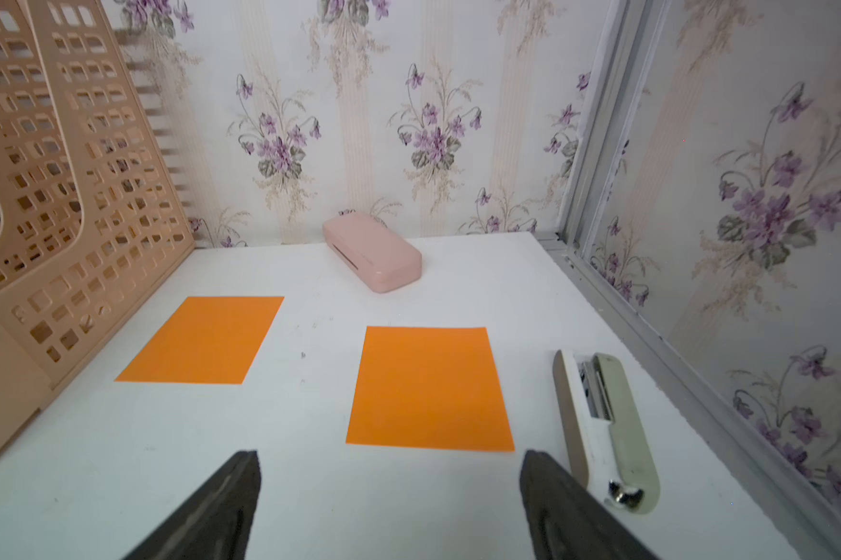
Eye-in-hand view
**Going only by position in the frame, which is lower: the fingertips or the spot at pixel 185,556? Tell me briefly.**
The spot at pixel 185,556 is lower in the frame.

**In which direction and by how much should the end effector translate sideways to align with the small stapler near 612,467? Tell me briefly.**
For the small stapler near 612,467: 136 millimeters right.

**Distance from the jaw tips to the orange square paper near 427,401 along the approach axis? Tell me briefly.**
Something like 129 millimeters.

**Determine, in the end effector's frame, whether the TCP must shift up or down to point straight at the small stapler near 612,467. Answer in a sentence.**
It's down in the gripper's frame.

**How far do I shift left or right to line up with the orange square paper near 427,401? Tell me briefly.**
Should be 33 millimeters right.

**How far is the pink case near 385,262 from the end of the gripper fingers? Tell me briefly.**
About 293 millimeters from the pink case near 385,262.

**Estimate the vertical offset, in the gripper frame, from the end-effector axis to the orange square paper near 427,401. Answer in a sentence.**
The gripper should go 104 millimeters down.

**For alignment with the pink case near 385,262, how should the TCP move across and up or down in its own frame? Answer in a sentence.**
It's 1 millimeter left and 58 millimeters down in the gripper's frame.

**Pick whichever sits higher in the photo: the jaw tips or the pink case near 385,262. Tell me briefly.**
In the photo, the pink case near 385,262 appears higher than the jaw tips.

